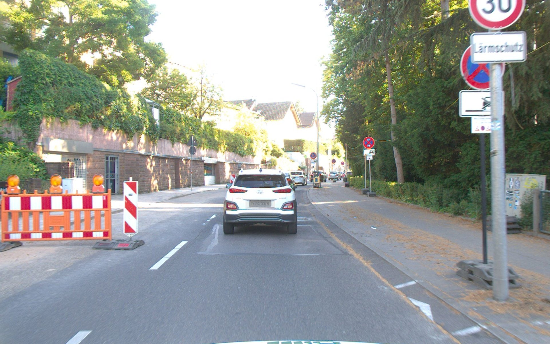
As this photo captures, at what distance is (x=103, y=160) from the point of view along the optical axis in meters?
24.6

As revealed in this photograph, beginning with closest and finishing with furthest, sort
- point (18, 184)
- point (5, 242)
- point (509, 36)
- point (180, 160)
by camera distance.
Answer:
point (509, 36) < point (5, 242) < point (18, 184) < point (180, 160)

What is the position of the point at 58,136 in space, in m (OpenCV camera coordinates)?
(-10.01, -1.42, 20.97)

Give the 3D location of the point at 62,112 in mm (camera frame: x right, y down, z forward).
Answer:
(-10053, -2507, 21443)

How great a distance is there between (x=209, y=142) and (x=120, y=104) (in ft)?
69.0

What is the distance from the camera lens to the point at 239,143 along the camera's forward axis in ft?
195

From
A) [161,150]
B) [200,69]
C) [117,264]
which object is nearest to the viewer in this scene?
[117,264]

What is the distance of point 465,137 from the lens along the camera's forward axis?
53.1 feet

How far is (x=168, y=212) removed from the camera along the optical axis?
16801mm

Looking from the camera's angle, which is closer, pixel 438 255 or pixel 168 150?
pixel 438 255

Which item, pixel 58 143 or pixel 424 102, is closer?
pixel 424 102

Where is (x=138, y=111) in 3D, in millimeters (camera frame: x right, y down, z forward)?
(-9120, -3534, 29879)

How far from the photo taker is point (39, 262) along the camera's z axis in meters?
7.92

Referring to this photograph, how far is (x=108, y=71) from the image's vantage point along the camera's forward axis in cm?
2890

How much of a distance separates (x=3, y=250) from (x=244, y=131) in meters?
58.9

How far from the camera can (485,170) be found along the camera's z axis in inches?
535

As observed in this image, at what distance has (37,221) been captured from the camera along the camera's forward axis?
1328 cm

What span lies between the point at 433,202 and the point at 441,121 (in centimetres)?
285

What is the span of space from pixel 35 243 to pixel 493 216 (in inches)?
394

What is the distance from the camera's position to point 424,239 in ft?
31.0

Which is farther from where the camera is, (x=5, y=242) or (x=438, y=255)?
(x=5, y=242)

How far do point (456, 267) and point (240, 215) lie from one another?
5.08 m

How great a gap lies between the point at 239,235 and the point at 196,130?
3447 centimetres
